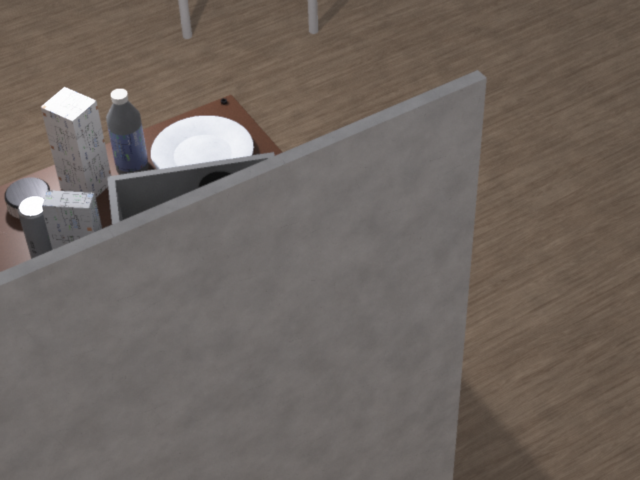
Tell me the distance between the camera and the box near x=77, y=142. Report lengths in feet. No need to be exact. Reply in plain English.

Estimated at 7 feet.

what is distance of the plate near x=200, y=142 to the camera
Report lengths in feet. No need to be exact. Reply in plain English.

8 feet or so.

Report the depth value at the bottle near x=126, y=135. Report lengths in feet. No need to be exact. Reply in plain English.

Close to 8 feet.

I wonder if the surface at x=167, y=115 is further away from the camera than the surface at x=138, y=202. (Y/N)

Y

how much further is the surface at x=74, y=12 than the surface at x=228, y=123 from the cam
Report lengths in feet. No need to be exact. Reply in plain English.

by 5 feet

